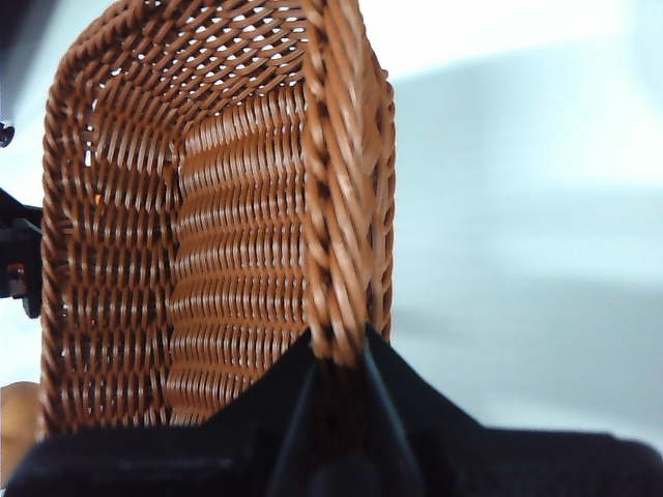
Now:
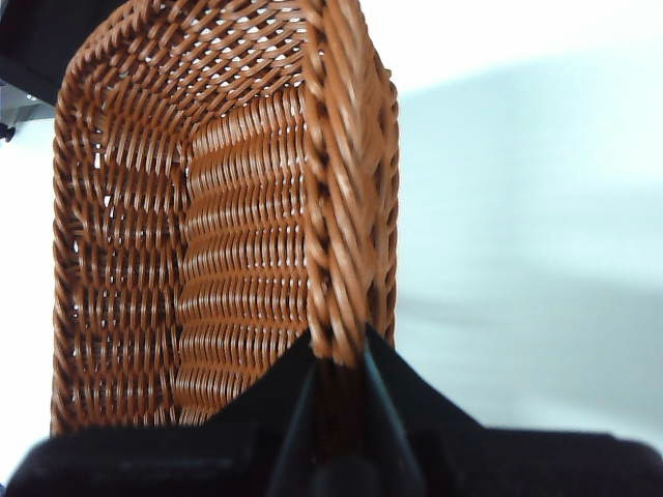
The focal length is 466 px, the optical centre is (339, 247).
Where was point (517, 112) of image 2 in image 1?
hidden
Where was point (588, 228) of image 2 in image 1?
[422, 226]
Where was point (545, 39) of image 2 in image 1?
[395, 58]
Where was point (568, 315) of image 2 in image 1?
[404, 302]
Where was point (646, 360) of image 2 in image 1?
[462, 338]
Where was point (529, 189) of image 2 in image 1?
hidden
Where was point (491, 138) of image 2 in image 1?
hidden
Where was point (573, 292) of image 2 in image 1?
[409, 282]
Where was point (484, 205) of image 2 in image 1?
hidden
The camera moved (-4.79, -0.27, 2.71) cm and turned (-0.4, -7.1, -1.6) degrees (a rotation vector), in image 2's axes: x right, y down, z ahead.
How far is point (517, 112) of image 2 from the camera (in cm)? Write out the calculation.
In image 1: hidden, so can't triangulate
Depth by eye: about 30.1 cm
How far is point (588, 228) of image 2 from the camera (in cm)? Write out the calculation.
In image 1: (422, 226)
Lens distortion: small
With the camera's turn undone = (422, 226) rotated by (0.4, 7.1, 1.6) degrees = (484, 225)
Disparity in x = 484 - 588 = -104 px
Pixels from centre = 484 - 339 = 145 px
Depth = (focal length * move right - pixels from centre * move ahead) / disparity = (466 * (-4.79) - 145 * 2.71) / (-104) = (-2232.14 - 392.95) / (-104) = -2625.09 / (-104) = 25.2 cm
